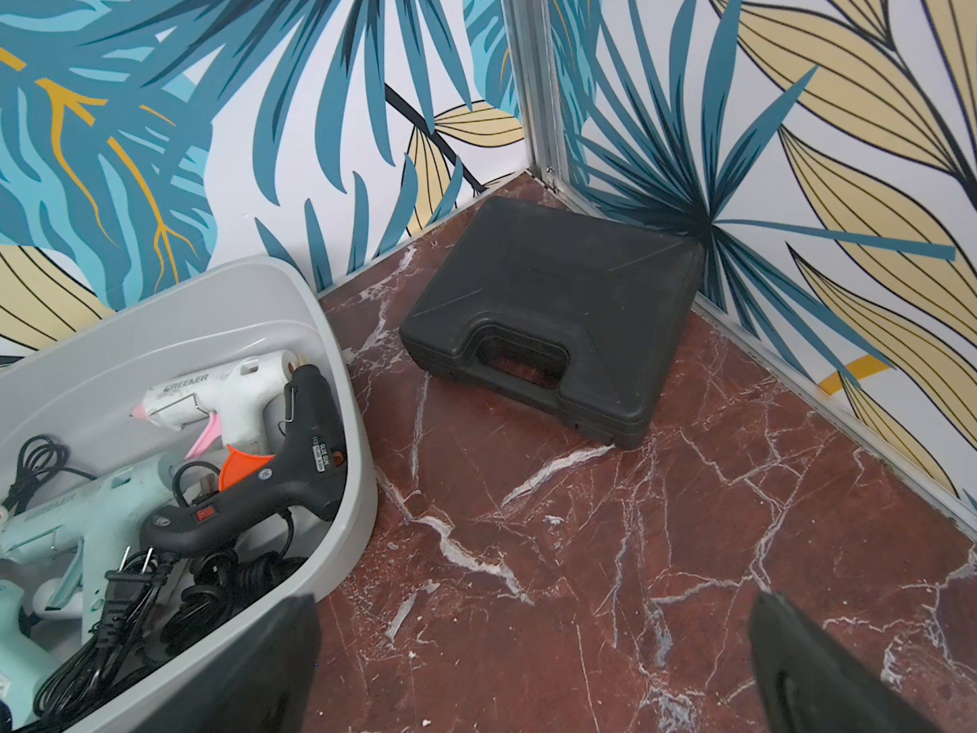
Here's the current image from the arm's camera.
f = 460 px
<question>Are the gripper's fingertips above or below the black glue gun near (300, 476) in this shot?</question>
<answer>below</answer>
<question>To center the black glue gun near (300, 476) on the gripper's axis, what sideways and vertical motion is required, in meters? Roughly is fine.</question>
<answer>0.19 left / 0.16 down</answer>
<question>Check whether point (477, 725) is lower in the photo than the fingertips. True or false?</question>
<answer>true</answer>
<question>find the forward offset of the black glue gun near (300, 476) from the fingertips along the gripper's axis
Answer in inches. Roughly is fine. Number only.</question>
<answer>9</answer>
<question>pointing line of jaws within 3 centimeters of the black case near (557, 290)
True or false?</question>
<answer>false</answer>
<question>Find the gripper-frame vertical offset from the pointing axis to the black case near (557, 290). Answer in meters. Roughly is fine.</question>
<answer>0.04 down</answer>
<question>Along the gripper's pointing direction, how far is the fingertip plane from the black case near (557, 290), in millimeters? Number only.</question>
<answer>325</answer>
